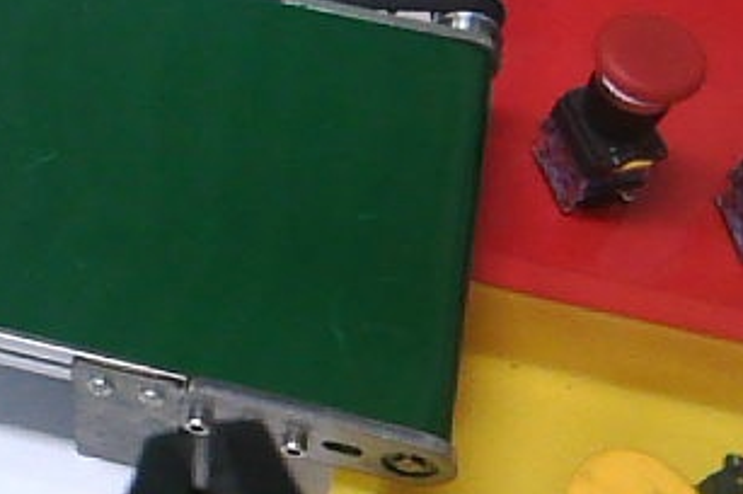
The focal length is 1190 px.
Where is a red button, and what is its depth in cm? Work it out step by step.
Position in the image: (647, 54)
Edge pixels: (596, 62), (705, 62)
Size in the image = 705 - 596 = 109 px
True size ~ 3.7 cm
Distance = focal length * true size / size in the image = 1190 * 3.7 / 109 = 40.4 cm
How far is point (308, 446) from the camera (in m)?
0.35
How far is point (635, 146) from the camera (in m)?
0.43
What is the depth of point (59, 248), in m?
0.36
